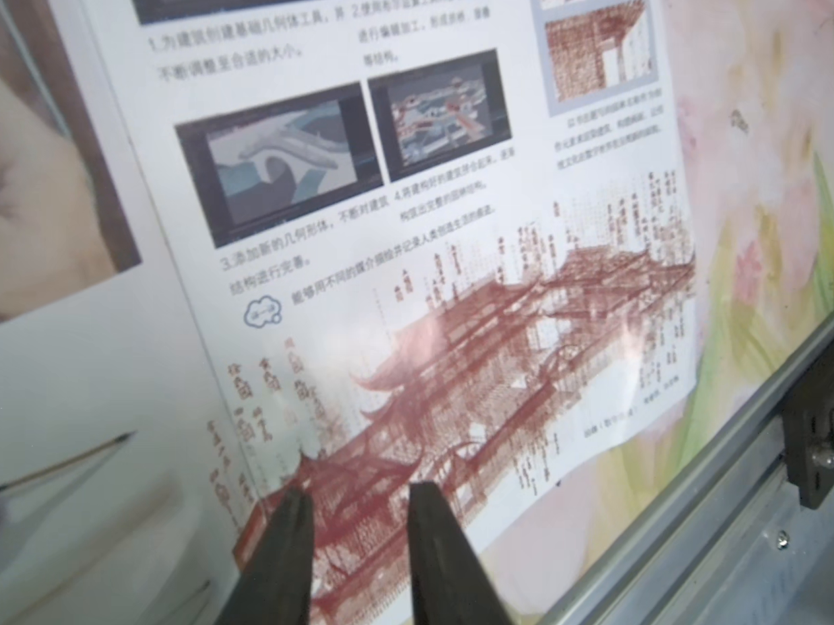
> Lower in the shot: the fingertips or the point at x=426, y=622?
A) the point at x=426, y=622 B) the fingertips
A
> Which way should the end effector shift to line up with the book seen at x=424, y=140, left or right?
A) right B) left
A
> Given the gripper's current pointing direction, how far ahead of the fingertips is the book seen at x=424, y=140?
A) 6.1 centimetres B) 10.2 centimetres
A
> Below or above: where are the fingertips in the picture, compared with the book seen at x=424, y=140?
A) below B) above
A
